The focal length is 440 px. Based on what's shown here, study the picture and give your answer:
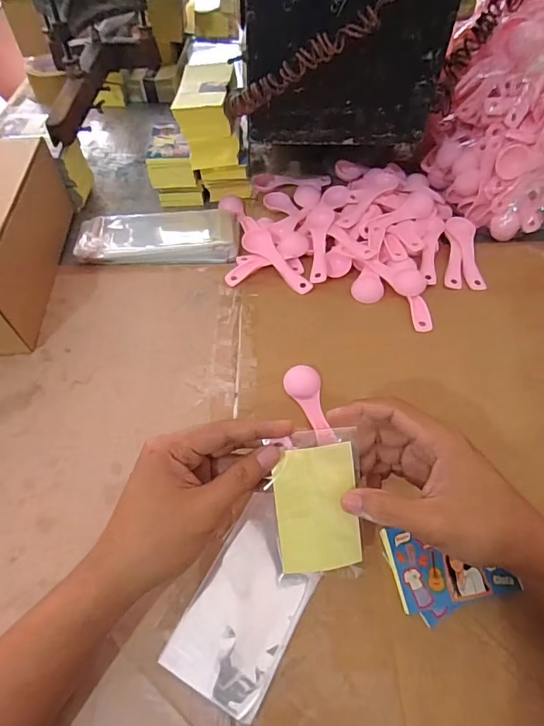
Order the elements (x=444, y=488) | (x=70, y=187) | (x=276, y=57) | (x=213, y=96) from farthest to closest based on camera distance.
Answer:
(x=70, y=187) > (x=213, y=96) > (x=276, y=57) > (x=444, y=488)

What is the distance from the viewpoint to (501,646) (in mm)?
324

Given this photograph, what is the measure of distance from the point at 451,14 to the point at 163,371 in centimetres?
43.9

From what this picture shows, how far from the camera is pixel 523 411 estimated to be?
41.8cm

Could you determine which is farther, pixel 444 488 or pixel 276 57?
pixel 276 57

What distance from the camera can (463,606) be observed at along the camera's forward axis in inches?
13.05

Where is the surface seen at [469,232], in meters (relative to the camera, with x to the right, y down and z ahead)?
(0.245, -0.162, 0.546)

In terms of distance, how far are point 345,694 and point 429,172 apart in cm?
60.8

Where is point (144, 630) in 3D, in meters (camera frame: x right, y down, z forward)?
(-0.092, 0.193, 0.317)

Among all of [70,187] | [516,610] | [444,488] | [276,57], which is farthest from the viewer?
[70,187]

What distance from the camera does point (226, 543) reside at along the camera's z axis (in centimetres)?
35.2

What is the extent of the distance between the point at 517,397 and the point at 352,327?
0.574 ft

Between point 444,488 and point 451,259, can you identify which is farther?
point 451,259

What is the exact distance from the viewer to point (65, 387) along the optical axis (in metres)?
0.440

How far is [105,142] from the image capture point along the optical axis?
749 millimetres

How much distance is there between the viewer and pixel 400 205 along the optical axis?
565mm

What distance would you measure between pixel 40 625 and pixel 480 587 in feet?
0.996

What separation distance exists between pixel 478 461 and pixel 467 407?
145 mm

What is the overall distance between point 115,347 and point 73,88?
38.7 centimetres

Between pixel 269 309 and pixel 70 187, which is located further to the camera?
pixel 70 187

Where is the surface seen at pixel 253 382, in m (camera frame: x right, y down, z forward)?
(-0.018, 0.019, 0.438)

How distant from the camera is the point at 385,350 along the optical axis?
1.534 ft

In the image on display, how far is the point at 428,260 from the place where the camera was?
532 millimetres
